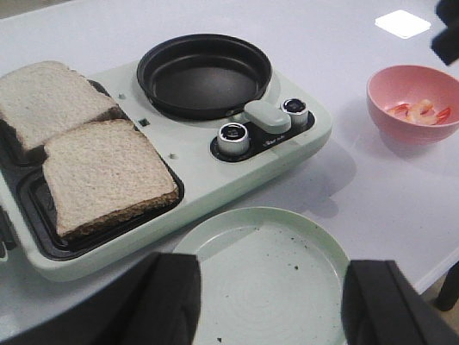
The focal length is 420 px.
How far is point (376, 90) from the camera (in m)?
0.57
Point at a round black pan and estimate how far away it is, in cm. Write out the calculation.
Location: (194, 77)
Opposite edges: (137, 76), (270, 76)
Apparent size = 270 - 137 = 133 px
True size ~ 16.2 cm
Depth = focal length * true size / apparent size = 420 * 16.2 / 133 = 51.2 cm
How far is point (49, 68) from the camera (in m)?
0.52
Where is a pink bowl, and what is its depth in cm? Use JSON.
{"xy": [406, 84], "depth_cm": 59.8}
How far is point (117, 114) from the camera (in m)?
0.49
